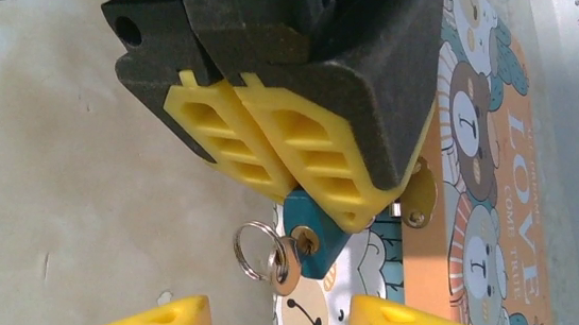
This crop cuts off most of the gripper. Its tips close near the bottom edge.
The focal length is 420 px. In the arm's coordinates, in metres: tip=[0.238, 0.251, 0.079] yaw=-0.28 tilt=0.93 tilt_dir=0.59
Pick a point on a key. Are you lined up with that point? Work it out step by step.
Key: at (285, 271)
Where the gripper would land if lowered vertically: (146, 292)
Offset right in the picture ≈ 0.005 m
Offset up in the picture ≈ 0.010 m
Picture right, in the arm's axes = (cos(yaw), sin(yaw)) = (cos(-0.28), sin(-0.28)) = (0.961, -0.276)
Picture up, in the arm's axes = (-sin(yaw), cos(yaw)) = (0.276, 0.961)
Move = offset right · picture right + offset up · picture up = 0.005 · (0.961, -0.276) + 0.010 · (0.276, 0.961) = (0.008, 0.008) m
New position = tip + move = (0.238, 0.251) + (0.008, 0.008) = (0.246, 0.259) m
Length of the move = √(0.008² + 0.008²) = 0.011 m
Lined up (within 0.02 m)? 0.011 < 0.02, so yes
